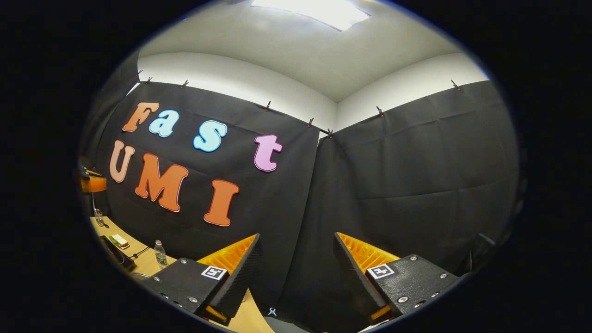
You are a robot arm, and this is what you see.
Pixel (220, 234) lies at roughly 31 in from the camera.
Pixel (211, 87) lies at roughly 59 in from the camera.
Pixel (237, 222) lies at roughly 33 in from the camera.
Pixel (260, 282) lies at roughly 32 in from the camera.
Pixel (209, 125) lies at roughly 31 in from the camera.
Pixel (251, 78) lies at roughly 70 in from the camera.
